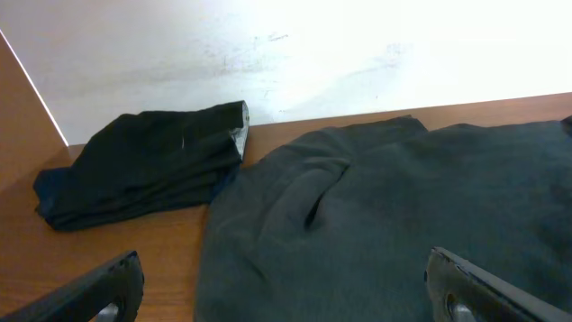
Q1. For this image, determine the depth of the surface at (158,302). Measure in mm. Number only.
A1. 285

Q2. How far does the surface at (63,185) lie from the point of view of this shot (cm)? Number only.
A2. 42.1

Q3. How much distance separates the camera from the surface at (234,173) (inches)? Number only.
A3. 16.5

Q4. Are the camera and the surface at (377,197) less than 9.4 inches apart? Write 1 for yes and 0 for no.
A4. 0

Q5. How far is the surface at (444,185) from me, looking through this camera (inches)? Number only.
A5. 14.8

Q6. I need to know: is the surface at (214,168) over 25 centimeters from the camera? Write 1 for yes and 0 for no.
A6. 1

